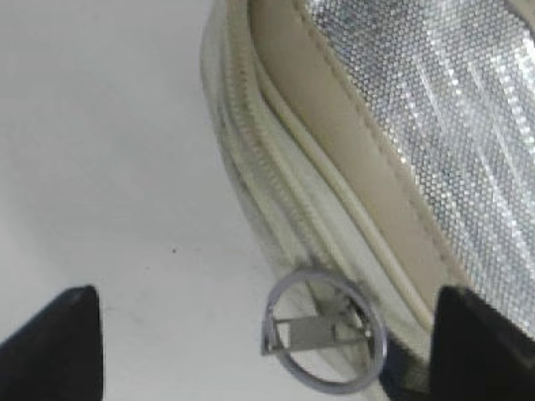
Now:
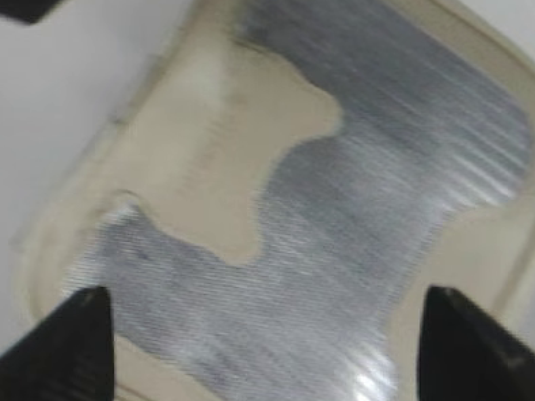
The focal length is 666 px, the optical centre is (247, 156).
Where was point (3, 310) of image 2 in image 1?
[170, 162]
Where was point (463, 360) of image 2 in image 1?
on the gripper
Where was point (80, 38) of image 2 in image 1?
out of view
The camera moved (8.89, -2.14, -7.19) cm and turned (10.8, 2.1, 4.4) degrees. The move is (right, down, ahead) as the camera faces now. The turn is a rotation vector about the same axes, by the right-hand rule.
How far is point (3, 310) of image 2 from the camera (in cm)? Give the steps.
In image 1: (170, 162)
Lens distortion: small
Corrected for the turn = (170, 162) rotated by (-10.8, -2.1, -4.4) degrees = (149, 297)
Shift in x = 149 - 3 = 146 px
Pixels from centre = 149 - 247 = -98 px
Depth = (focal length * move right - pixels from centre * move ahead) / shift = (666 * 8.89 - (-98) * (-7.19)) / 146 = (5920.74 - 704.62) / 146 = 5216.12 / 146 = 35.7 cm
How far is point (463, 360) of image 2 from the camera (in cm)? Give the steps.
In image 1: it moves with the camera, so can't triangulate
Estimated depth ~ 9.5 cm
